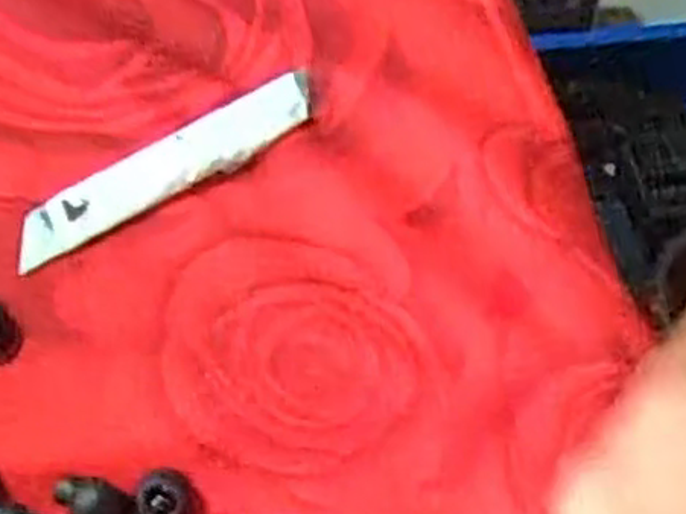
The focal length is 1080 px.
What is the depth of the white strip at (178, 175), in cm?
33.4
